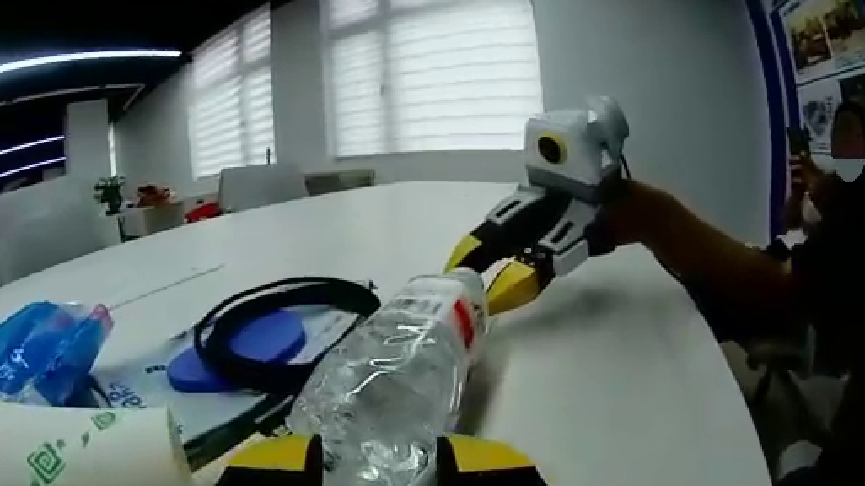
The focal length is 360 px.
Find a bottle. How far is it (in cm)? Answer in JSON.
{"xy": [381, 395], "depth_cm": 11.9}
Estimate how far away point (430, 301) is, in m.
0.171
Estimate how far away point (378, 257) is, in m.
0.452
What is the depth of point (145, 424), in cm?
8.6
